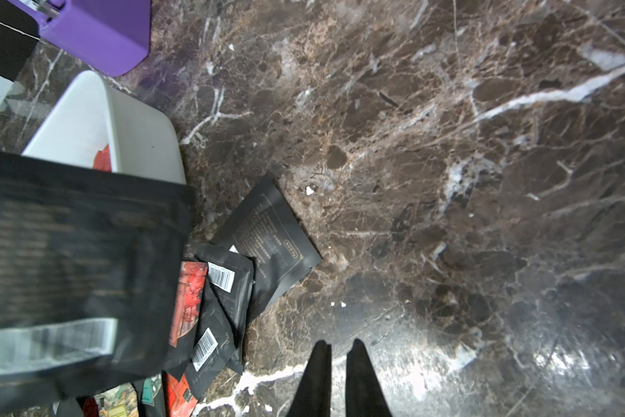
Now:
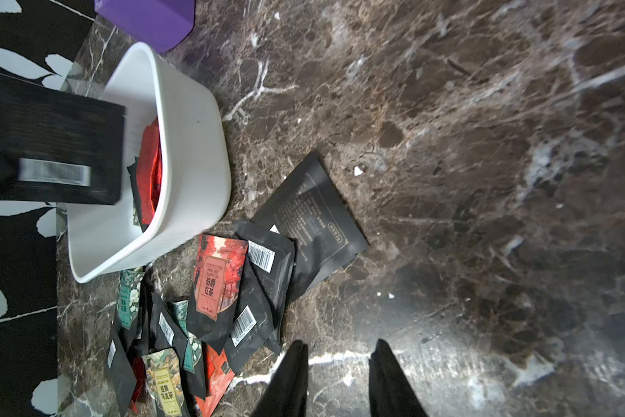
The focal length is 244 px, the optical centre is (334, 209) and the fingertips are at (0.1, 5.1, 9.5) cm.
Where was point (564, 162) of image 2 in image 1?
[472, 179]
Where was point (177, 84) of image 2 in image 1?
[130, 110]
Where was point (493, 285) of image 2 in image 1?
[426, 286]
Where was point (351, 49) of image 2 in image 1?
[299, 81]
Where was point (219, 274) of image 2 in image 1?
[179, 298]
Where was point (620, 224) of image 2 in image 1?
[515, 228]
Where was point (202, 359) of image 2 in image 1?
[162, 389]
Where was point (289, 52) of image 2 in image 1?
[243, 81]
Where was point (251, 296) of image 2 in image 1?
[212, 318]
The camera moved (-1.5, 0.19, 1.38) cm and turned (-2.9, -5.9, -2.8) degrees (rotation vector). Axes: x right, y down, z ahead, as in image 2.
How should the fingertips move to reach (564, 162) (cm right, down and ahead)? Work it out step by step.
In image 1: (472, 179)
Lens distortion: small
Without the rotation = (472, 179) rotated by (2.9, 5.9, 2.8) degrees = (510, 172)
Shift in x = 510 - 564 = -54 px
Pixels from centre = 510 - 334 = 176 px
Depth = (focal length * move right - pixels from centre * move ahead) / shift = (244 * (-1.5) - 176 * 1.38) / (-54) = (-366 - 242.88) / (-54) = -608.88 / (-54) = 11.3 cm
Right of the camera: about 10.7 cm
Down from the camera: about -2.0 cm
Offset = (right, down, depth) - fingertips = (10.7, -2.0, 11.3) - (0.1, 5.1, 9.5) = (10.6, -7.1, 1.8) cm
Would closing now pinch that exact spot? no
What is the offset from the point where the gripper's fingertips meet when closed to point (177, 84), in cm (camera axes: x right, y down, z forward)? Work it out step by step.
In image 1: (130, 110)
Lens distortion: small, but non-square pixels can throw off triangulation
Depth: about 20.3 cm
Right of the camera: about -13.1 cm
Down from the camera: about -9.7 cm
Offset = (right, down, depth) - fingertips = (-13.1, -9.7, 20.3) - (0.1, 5.1, 9.5) = (-13.2, -14.8, 10.8) cm
Would closing now pinch that exact spot? no
